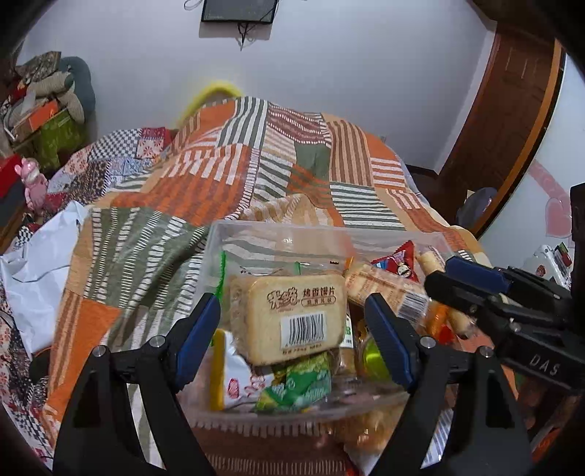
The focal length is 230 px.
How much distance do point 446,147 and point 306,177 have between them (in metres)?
2.094

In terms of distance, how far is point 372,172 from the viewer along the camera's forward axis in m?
0.563

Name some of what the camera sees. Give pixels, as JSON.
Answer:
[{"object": "wooden door", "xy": [512, 121]}, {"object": "white plastic bag", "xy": [40, 256]}, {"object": "clear plastic bin", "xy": [278, 234]}]

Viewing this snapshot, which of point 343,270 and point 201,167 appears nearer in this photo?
point 343,270

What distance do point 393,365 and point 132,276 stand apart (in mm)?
224

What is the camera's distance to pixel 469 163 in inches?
59.11

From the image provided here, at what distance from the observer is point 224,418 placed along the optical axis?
87 millimetres

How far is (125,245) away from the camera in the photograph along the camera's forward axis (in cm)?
19.3

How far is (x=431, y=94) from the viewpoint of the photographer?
1315 mm

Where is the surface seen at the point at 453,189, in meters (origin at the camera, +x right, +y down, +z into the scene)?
(1.544, -0.449, 1.734)

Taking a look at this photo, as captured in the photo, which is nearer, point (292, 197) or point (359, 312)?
point (359, 312)

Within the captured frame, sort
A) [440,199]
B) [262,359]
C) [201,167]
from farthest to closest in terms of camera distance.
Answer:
1. [440,199]
2. [201,167]
3. [262,359]

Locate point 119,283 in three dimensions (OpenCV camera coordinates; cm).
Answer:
(-17.4, 4.8, 17.3)

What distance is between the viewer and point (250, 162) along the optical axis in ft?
1.362

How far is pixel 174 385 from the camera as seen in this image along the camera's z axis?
0.181 feet

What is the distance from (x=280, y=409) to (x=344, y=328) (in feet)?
0.243

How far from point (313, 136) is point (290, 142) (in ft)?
0.312

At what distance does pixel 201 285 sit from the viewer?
14.3 centimetres
